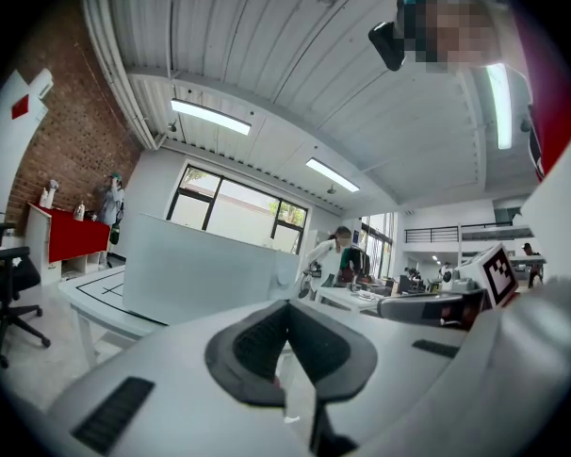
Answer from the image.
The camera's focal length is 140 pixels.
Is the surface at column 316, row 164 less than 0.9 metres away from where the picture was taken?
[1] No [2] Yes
[1] No
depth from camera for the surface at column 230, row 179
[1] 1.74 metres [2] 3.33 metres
[2] 3.33 metres
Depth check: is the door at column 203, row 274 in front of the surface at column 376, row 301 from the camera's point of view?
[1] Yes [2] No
[1] Yes
